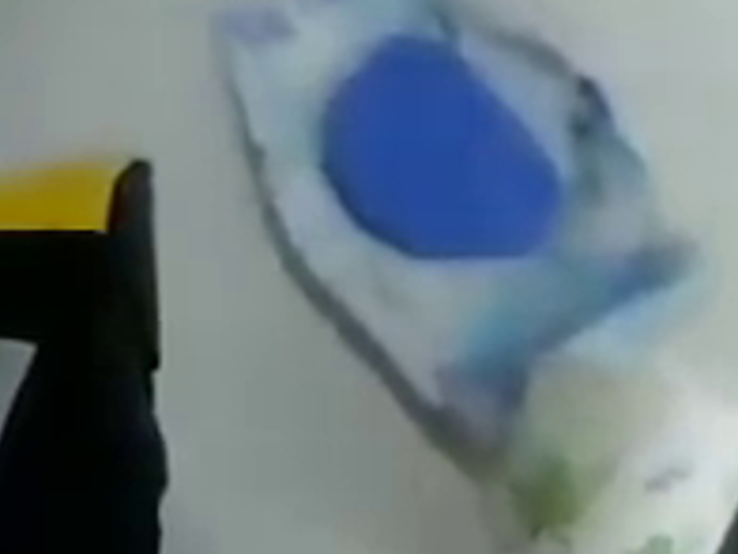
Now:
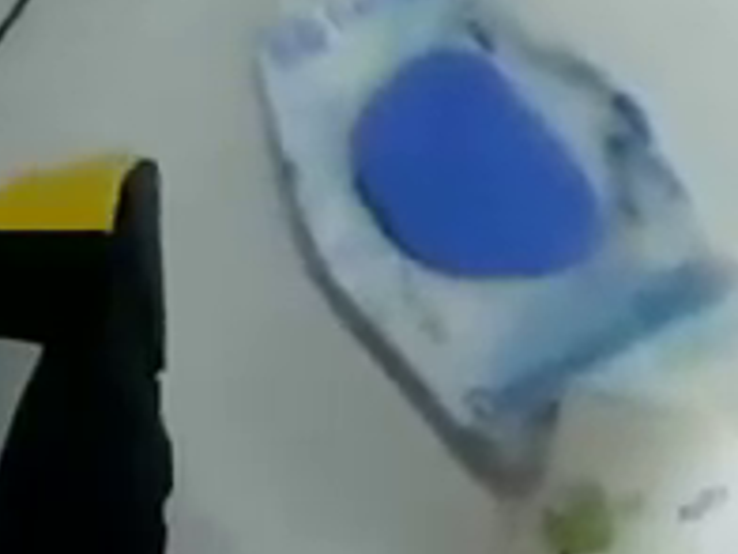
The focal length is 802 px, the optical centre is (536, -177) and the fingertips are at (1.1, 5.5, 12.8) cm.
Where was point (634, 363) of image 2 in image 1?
[598, 340]
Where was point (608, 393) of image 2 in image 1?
[573, 370]
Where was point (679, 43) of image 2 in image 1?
[649, 28]
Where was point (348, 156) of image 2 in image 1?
[315, 141]
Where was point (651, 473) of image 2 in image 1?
[618, 448]
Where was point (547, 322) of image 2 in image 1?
[514, 301]
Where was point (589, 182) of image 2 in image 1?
[553, 164]
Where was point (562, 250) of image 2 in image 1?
[528, 231]
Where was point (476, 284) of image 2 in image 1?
[442, 265]
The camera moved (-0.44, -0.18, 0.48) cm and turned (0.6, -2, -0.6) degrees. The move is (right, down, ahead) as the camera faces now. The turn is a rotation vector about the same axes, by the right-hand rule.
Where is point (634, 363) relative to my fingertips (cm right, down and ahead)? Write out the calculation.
Match in image 1: (598, 340)
Lens distortion: too large to triangulate
Depth by eye ≈ 19.6 cm
Right of the camera ≈ 2.9 cm
Down from the camera ≈ 15.9 cm
Offset = (right, down, depth) - fingertips = (2.9, 15.9, 19.6) - (1.1, 5.5, 12.8) = (1.8, 10.4, 6.8) cm
Between the fingers? no
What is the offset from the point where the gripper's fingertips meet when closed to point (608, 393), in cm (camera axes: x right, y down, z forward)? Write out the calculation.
Match in image 1: (573, 370)
Lens distortion: too large to triangulate
Depth by eye ≈ 16.2 cm
Right of the camera ≈ 1.8 cm
Down from the camera ≈ 14.2 cm
Offset = (right, down, depth) - fingertips = (1.8, 14.2, 16.2) - (1.1, 5.5, 12.8) = (0.7, 8.7, 3.4) cm
Between the fingers? no
